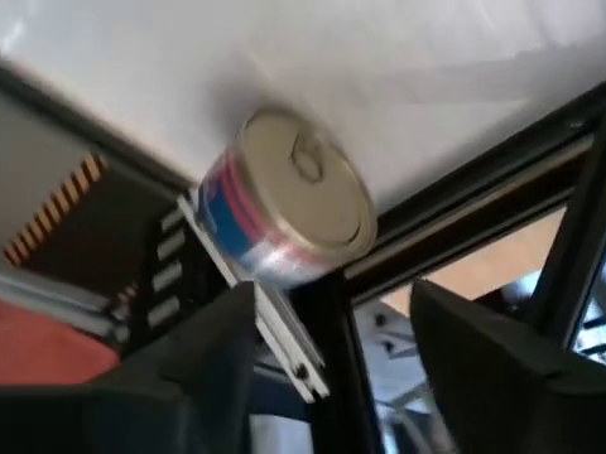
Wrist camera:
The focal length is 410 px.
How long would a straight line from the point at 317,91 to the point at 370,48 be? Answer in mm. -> About 34 millimeters
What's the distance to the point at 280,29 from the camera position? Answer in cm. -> About 18.5 centimeters
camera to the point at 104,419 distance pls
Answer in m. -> About 0.039 meters
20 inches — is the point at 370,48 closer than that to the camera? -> Yes
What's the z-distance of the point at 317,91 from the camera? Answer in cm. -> About 21.3 centimeters
